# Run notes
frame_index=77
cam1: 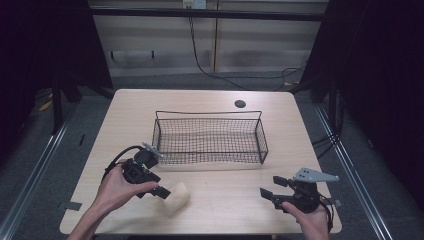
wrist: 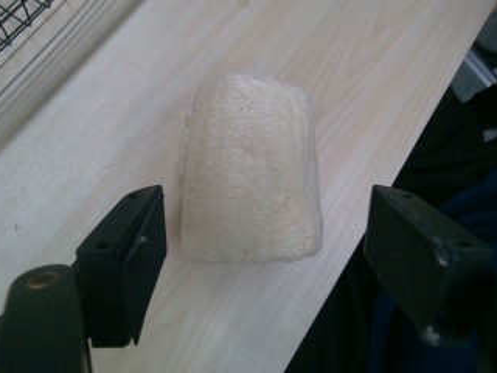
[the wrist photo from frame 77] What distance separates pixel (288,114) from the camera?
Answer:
Approximately 14.2 cm
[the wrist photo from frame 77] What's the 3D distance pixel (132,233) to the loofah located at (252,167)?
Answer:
Approximately 6.6 cm
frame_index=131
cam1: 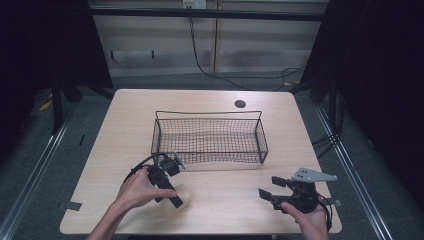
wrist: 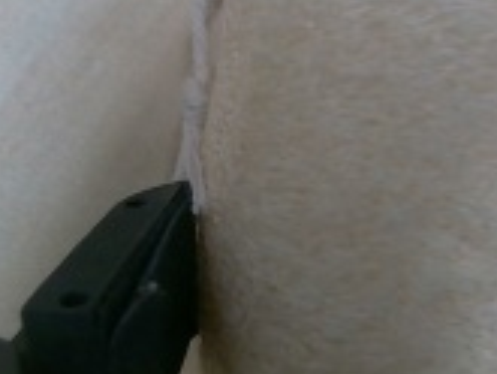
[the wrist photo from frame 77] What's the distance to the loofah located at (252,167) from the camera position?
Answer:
Approximately 13.4 cm
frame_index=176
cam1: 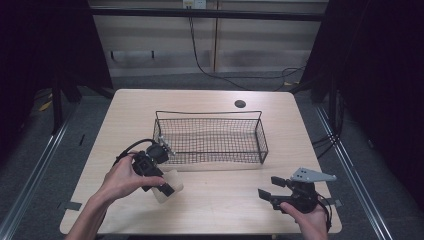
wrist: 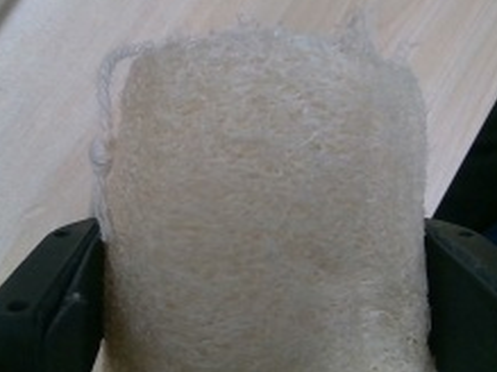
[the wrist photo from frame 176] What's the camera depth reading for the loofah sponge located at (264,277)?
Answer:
Approximately 7.8 cm
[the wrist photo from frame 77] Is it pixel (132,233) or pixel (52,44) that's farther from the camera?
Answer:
Pixel (52,44)
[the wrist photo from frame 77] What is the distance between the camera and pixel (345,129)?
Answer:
Approximately 22.3 cm
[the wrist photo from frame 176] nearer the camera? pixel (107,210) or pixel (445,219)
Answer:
Pixel (107,210)
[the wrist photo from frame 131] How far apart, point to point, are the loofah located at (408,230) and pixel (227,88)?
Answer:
Approximately 3.2 cm
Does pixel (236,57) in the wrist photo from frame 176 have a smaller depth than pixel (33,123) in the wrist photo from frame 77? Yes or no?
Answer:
Yes
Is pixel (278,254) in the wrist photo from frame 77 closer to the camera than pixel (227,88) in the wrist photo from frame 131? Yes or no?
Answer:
No
